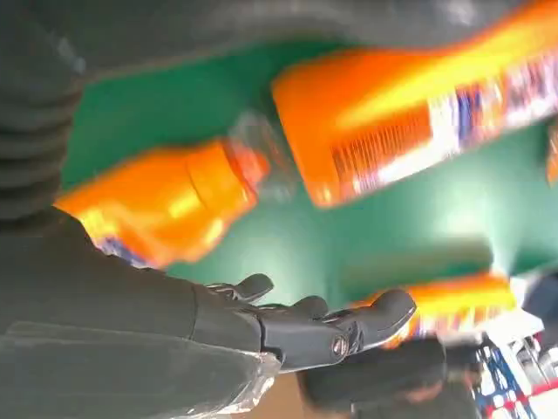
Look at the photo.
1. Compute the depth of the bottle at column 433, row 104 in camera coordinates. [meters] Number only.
0.209
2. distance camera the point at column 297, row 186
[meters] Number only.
0.334
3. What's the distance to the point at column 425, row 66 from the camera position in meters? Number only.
0.202
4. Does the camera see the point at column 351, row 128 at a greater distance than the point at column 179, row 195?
No
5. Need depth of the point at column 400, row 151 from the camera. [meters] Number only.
0.226
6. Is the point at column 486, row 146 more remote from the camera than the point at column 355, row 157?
Yes
